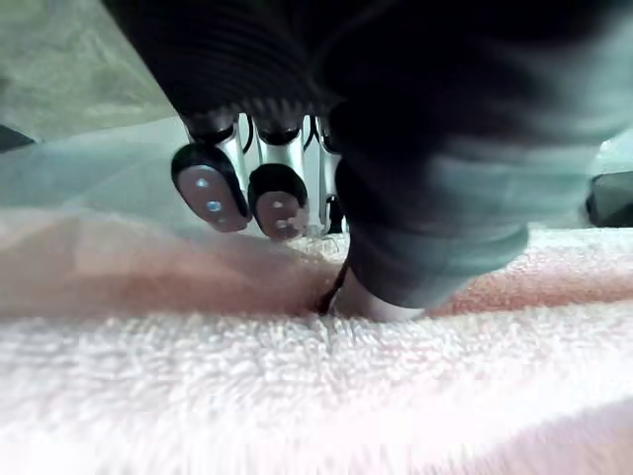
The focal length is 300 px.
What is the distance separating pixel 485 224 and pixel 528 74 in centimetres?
2.8

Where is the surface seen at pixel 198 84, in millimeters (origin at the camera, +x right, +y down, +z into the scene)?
(-31, -41, 74)

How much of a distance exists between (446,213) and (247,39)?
0.172 feet

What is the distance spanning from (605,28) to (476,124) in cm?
1.7

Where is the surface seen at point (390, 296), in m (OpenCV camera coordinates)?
(0.019, 0.013, 0.086)

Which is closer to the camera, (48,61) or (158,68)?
(158,68)

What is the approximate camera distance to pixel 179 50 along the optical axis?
67 millimetres

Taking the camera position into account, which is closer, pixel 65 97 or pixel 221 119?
pixel 221 119

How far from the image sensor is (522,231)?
2.62 inches

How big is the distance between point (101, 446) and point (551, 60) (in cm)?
13.7

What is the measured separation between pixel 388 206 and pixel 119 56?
0.401ft

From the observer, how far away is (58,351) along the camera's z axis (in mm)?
111

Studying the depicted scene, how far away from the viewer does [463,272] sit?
2.88 inches

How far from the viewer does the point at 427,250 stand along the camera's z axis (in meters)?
0.07

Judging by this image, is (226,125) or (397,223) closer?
(397,223)

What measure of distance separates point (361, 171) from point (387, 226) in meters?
0.01

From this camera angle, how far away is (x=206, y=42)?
0.06 metres

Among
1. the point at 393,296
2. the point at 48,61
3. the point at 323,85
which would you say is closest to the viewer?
the point at 323,85

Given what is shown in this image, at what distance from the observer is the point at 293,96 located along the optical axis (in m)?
0.07

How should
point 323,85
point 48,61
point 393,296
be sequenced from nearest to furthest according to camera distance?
point 323,85 < point 393,296 < point 48,61

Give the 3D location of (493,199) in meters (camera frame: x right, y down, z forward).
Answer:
(0.032, -0.010, 0.057)

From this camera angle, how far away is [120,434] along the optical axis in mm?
92

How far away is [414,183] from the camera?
0.06 m
